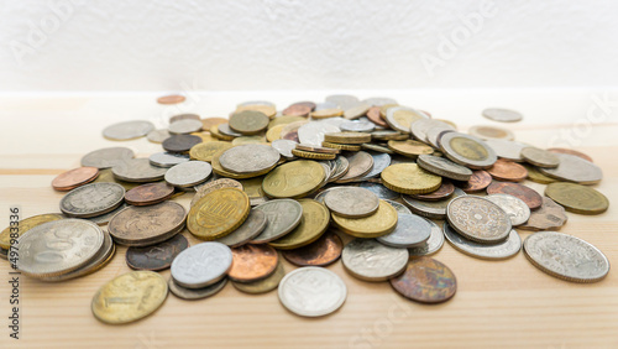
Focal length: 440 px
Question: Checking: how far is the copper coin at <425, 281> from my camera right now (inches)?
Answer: 4.8

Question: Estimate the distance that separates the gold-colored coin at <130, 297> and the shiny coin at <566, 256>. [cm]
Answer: 12.4

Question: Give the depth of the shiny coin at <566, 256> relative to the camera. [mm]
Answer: 131

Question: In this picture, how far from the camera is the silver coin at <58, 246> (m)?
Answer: 0.128

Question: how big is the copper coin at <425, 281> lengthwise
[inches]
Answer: 0.7

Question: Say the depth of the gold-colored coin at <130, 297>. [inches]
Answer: 4.6

